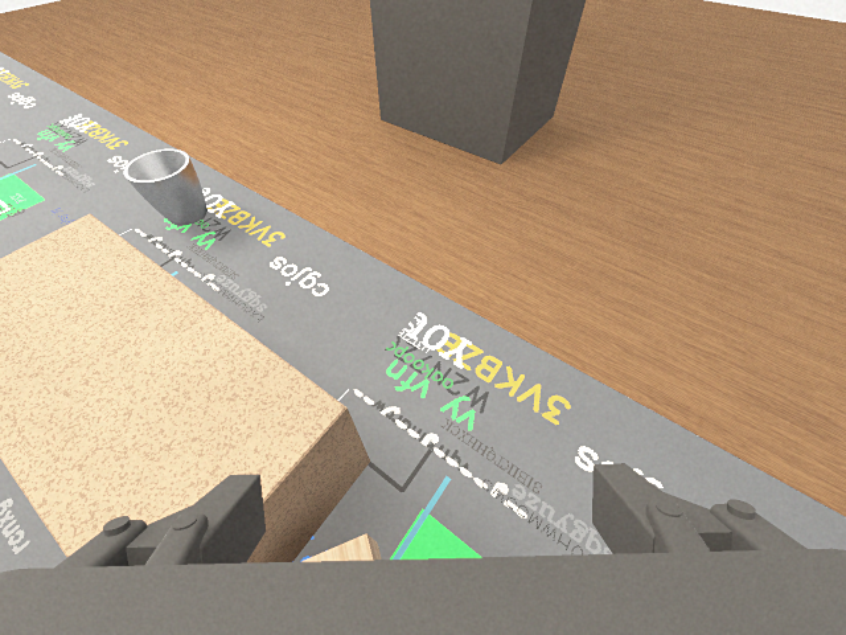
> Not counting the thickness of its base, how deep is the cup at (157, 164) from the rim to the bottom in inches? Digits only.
1.8
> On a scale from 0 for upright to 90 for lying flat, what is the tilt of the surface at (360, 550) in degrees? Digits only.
90
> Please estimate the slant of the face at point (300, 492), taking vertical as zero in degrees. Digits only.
0
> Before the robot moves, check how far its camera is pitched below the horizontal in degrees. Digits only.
54
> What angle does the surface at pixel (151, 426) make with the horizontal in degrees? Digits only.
0
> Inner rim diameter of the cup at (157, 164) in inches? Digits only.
1.9
